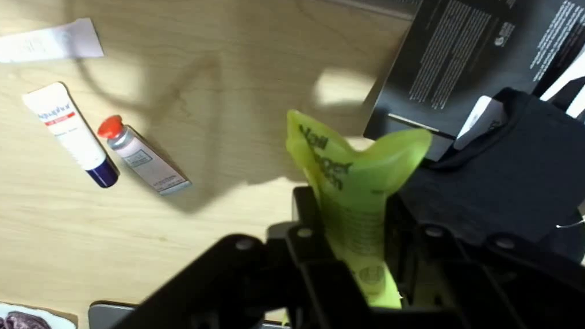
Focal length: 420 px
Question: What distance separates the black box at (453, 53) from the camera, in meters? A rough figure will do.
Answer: 0.26

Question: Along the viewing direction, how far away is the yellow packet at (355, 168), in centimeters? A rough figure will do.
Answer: 15

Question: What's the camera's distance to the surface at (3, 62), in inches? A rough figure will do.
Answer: 10

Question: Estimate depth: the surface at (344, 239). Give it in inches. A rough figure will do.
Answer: 6

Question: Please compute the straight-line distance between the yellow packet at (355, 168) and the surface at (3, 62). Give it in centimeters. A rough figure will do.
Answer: 23

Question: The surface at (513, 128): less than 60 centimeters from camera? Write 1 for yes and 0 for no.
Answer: 1

